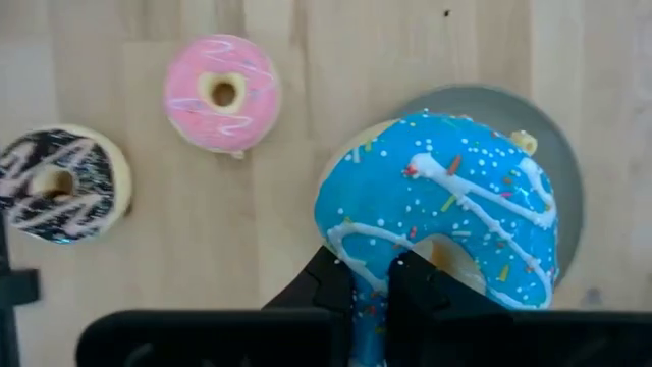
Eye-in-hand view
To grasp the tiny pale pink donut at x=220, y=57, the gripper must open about 3.0 inches.
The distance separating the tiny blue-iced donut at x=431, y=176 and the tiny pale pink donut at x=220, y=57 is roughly 7.6 inches.
